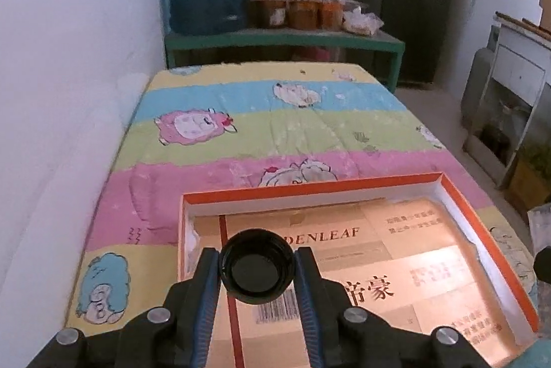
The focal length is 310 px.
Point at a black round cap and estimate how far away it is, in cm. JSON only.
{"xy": [255, 267], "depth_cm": 11.8}
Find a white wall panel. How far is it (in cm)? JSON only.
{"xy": [12, 77], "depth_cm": 16.9}
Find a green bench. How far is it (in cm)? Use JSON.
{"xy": [287, 42], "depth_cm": 90.6}
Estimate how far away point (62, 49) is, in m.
0.25
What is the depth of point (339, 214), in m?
0.31
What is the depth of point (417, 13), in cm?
167.8
